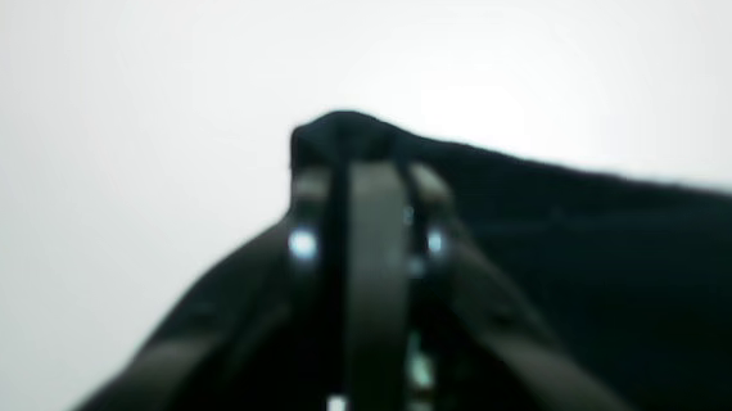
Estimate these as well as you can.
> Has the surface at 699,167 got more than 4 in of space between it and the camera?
yes
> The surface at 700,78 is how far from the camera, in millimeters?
approx. 246 mm
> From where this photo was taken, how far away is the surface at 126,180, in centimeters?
approx. 28.3 cm
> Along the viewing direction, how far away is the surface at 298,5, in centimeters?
approx. 29.5 cm
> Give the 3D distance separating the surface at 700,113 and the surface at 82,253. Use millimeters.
approx. 234 mm
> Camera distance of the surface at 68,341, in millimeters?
approx. 264 mm
